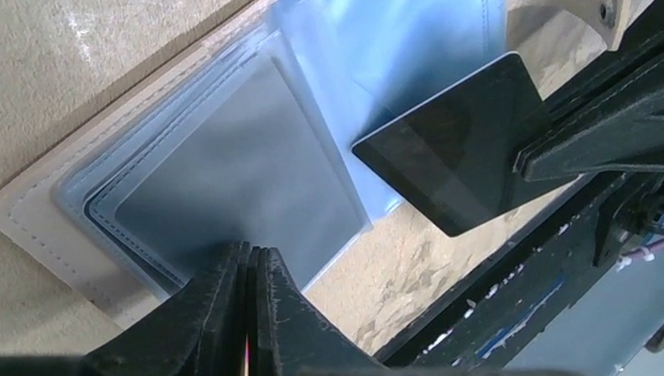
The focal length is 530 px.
| closer one (the spot at pixel <571, 40>, the spot at pixel <293, 123>) | the spot at pixel <293, 123> |
| the spot at pixel <361, 324> observed depth | 24.9 centimeters |
| depth reading for the spot at pixel <238, 176> | 14.1 centimeters |
| farthest of the spot at pixel <409, 178> and the spot at pixel <142, 212> | the spot at pixel <409, 178> |
| the spot at pixel <391, 151> depth estimate | 16.8 centimeters |
